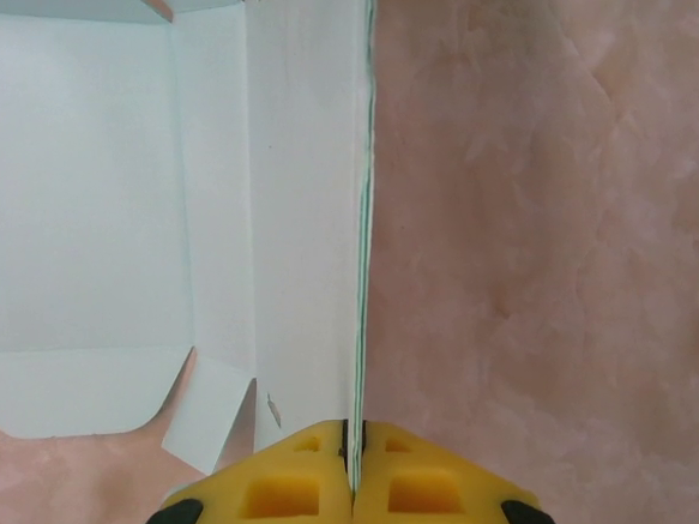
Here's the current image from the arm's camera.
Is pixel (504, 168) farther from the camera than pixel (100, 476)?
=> Yes.
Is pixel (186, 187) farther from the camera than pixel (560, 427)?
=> No.
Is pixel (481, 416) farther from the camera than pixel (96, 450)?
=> Yes.
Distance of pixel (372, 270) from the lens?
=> ~23.9 cm.
